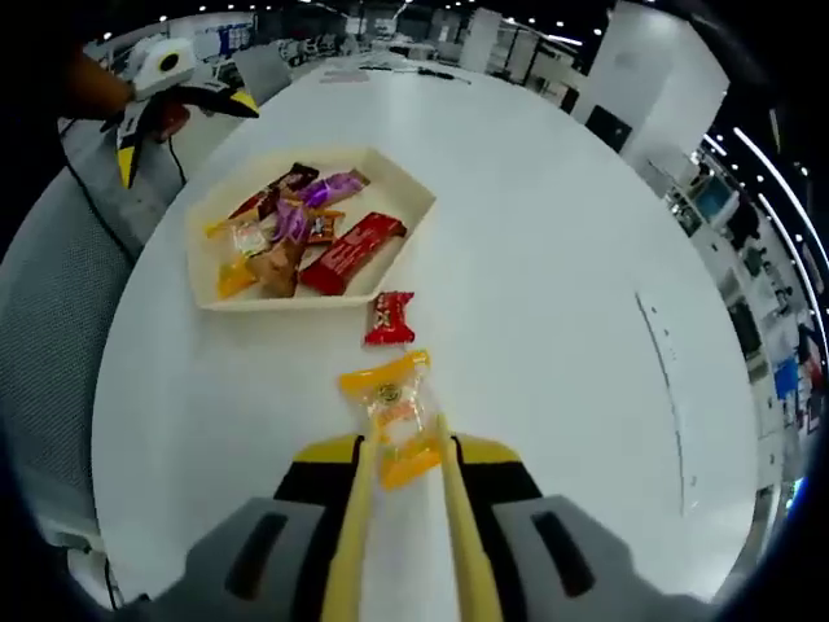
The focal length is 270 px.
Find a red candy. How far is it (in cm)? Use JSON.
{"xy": [390, 331], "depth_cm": 17.0}
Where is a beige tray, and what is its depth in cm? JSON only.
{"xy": [395, 195], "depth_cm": 23.2}
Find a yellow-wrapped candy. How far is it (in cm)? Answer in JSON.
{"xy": [395, 398], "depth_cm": 15.6}
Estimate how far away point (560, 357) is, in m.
0.191
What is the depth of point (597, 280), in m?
0.246
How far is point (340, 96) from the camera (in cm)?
44.0
